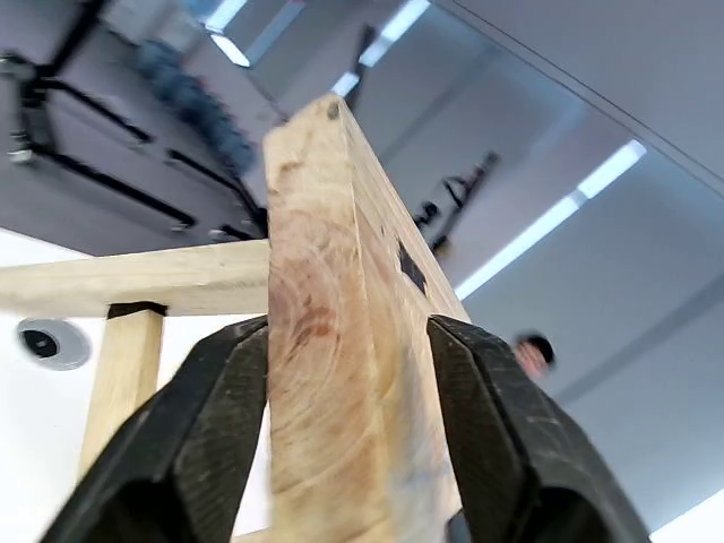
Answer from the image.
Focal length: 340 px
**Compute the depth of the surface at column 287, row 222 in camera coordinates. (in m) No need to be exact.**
0.10 metres

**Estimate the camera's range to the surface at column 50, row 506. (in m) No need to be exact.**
0.24 metres

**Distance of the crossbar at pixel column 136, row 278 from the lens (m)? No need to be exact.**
0.15 metres

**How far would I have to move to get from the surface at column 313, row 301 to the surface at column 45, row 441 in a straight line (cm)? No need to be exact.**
31 centimetres

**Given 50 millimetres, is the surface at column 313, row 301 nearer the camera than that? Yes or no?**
No

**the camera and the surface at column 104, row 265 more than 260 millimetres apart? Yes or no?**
No

